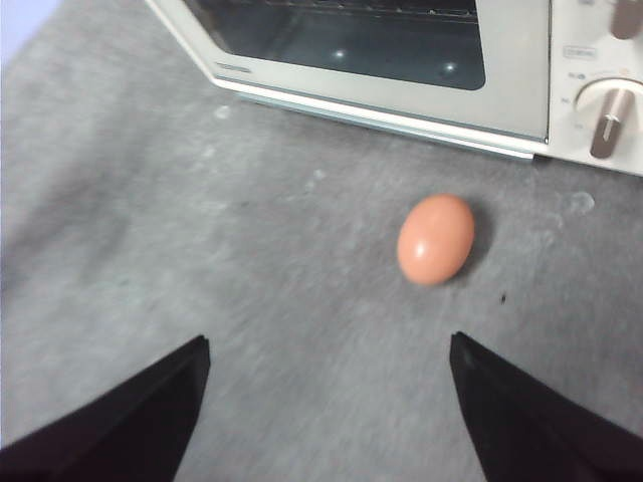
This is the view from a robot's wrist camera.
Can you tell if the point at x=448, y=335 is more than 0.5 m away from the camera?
No.
